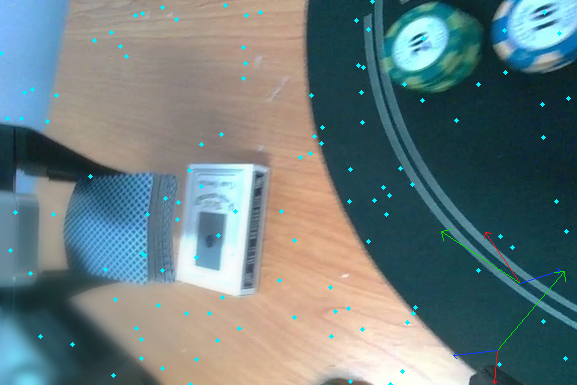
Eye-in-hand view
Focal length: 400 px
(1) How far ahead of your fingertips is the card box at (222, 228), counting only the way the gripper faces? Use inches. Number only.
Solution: 7
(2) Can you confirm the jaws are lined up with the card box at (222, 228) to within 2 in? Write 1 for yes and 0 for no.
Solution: 0
